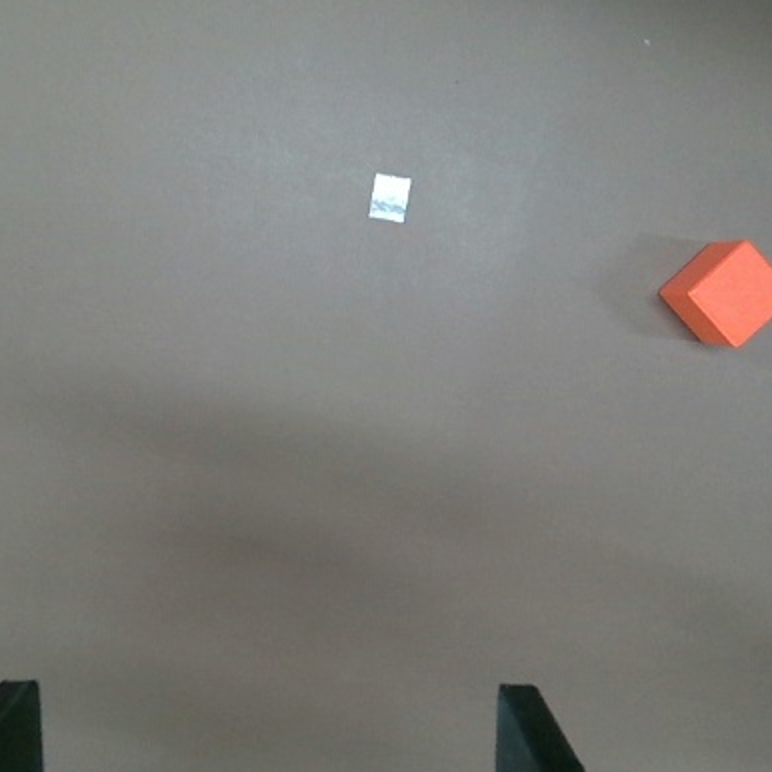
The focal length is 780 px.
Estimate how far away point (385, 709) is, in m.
0.589
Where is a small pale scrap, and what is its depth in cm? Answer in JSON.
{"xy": [391, 191], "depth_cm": 52.4}
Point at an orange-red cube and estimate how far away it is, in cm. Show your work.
Pixel: (729, 291)
Endpoints: (696, 258), (759, 328)
Size in pixels = sqrt((759 - 696)**2 + (328 - 258)**2) = 94 px
Real size ~ 5.9 cm
Distance = focal length * real size / size in pixels = 780 * 5.9 / 94 = 49.0 cm
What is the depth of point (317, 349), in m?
0.544
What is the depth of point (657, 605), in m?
0.568
